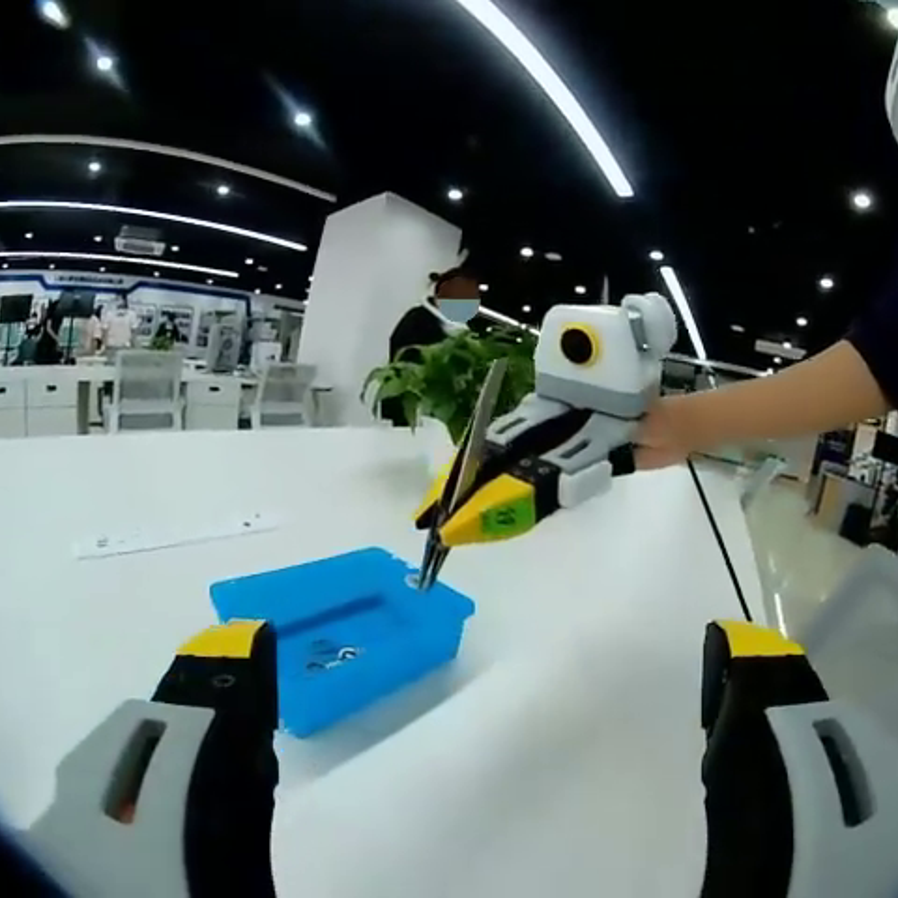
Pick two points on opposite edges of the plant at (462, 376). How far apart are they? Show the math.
Actual span ≈ 29.7 cm
Edges: (405, 412), (528, 335)
Span in pixels = √((528 − 405)² + (412 − 335)²) = 145 px
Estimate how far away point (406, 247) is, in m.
3.207
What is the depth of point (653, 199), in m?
2.676
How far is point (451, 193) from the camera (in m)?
3.172
